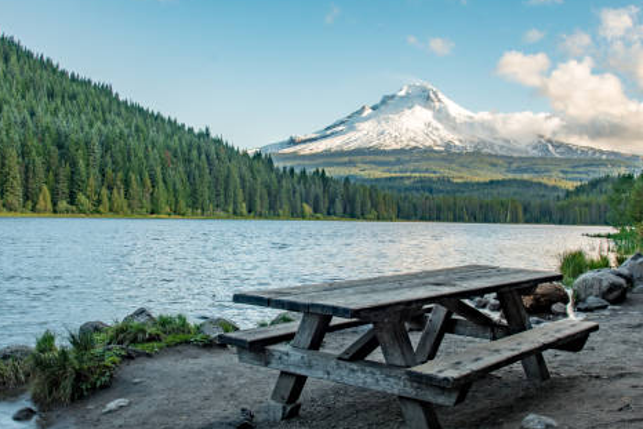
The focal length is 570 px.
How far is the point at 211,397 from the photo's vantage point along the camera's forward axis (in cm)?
775

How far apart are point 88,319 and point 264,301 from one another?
12.4 meters

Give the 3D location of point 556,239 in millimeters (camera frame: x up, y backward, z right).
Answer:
(-3457, -79020, 32040)

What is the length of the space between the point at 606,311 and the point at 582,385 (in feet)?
29.1

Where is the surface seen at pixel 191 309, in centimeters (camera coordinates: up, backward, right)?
(-309, -1807, -423)

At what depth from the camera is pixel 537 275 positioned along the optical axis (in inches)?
321

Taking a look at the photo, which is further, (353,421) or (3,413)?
(3,413)

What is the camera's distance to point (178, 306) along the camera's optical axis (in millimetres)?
18631

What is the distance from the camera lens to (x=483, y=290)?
659cm

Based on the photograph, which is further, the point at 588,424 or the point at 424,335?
the point at 424,335

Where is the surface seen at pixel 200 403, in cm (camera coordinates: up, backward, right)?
(-257, -754, -164)

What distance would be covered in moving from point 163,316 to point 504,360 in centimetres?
869

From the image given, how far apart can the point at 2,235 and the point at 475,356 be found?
56.0 metres

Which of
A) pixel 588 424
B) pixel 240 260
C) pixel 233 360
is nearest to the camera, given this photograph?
pixel 588 424

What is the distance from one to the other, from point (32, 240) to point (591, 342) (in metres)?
46.7

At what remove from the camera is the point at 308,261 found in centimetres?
3688

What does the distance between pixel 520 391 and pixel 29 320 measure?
13847 mm

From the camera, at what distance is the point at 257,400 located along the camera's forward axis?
296 inches

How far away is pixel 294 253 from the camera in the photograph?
43298 millimetres

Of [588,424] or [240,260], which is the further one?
[240,260]

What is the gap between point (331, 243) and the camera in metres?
57.4

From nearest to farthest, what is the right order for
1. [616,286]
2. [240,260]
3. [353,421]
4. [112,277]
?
[353,421] → [616,286] → [112,277] → [240,260]

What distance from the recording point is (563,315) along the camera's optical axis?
14.9 m
